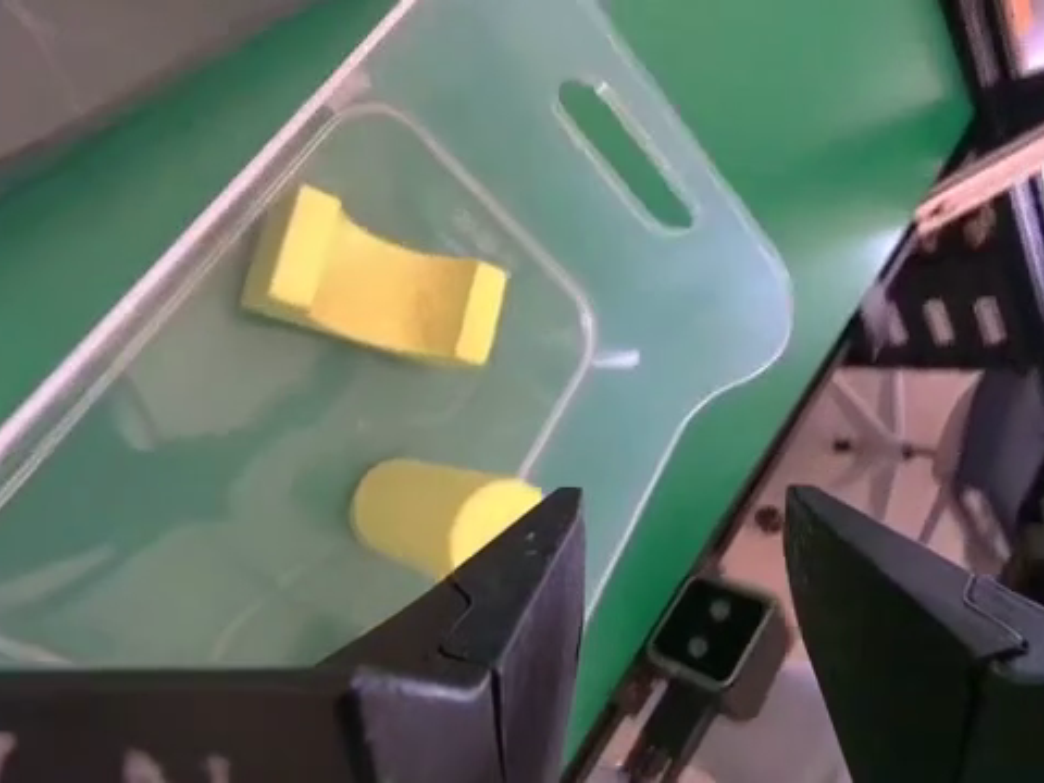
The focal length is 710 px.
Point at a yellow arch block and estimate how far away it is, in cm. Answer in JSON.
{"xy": [401, 301], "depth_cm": 20.1}
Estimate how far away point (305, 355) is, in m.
0.20
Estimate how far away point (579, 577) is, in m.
0.09
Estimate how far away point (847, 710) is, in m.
0.08
